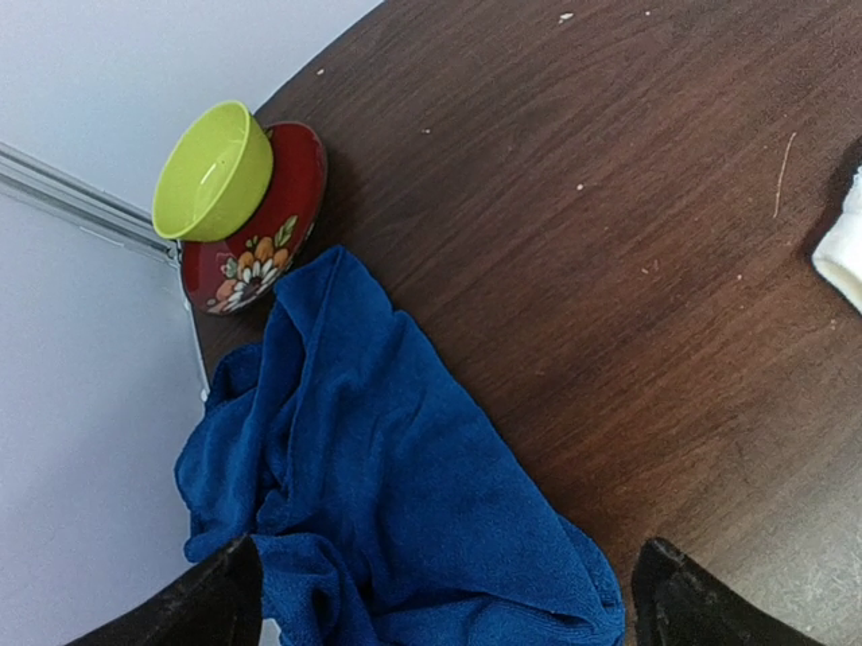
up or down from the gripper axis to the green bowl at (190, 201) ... Up
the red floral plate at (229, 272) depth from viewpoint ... 309 mm
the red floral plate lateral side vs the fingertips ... Left
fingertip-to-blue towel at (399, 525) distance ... 111 mm
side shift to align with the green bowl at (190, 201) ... 207 mm to the left
